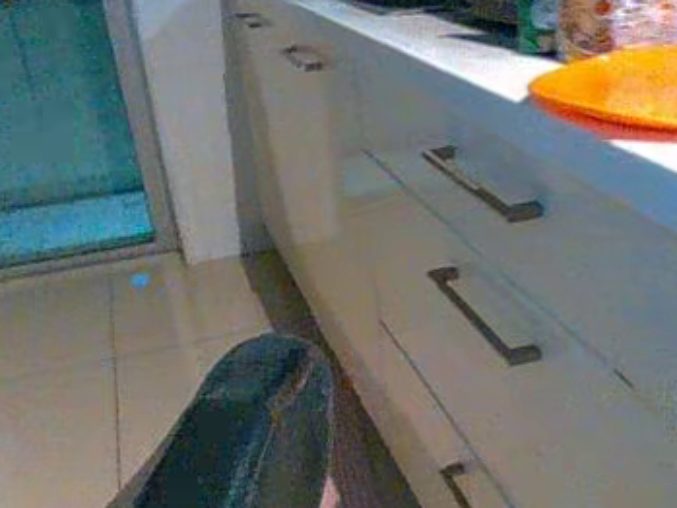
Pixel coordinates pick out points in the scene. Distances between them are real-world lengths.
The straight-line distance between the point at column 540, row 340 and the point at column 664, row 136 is 213 mm.
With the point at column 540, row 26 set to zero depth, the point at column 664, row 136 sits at -245 mm.
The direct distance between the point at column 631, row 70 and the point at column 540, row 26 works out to 133 mm.
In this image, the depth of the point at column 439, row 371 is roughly 862 mm.
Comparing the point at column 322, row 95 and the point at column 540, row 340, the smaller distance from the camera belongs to the point at column 540, row 340.
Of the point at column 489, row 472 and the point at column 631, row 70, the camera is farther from the point at column 489, row 472.
